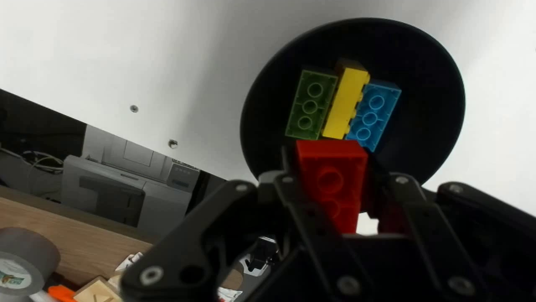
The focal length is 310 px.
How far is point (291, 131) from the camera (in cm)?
27.7
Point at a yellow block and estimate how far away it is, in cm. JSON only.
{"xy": [356, 76], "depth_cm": 24.0}
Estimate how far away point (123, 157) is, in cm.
106.5
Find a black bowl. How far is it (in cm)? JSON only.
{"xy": [404, 59], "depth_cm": 23.6}
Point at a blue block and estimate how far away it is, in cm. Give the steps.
Pixel: (382, 91)
Opposite edges: (357, 106), (388, 120)
Apparent size = √((388 - 357)² + (120 - 106)²) = 34 px
Physical size ≈ 2.9 cm
Distance from the camera = focal length · physical size / apparent size = 310 · 2.9 / 34 = 26.4 cm
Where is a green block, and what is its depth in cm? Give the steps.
Pixel: (317, 85)
Opposite edges: (293, 101), (328, 110)
Apparent size = √((328 - 293)² + (110 - 101)²) = 36 px
Physical size ≈ 3.0 cm
Distance from the camera = focal length · physical size / apparent size = 310 · 3.0 / 36 = 25.8 cm
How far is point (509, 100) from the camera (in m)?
0.30
